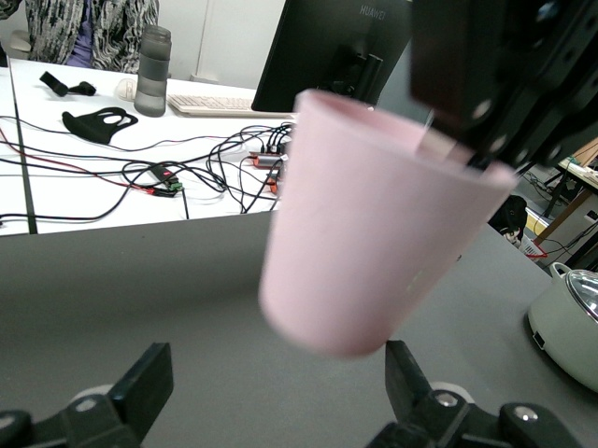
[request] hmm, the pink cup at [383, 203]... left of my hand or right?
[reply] right
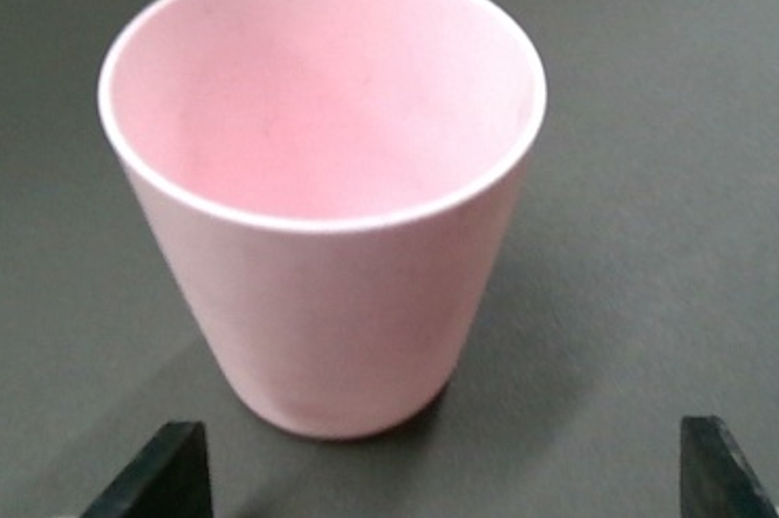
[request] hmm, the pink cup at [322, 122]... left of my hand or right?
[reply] left
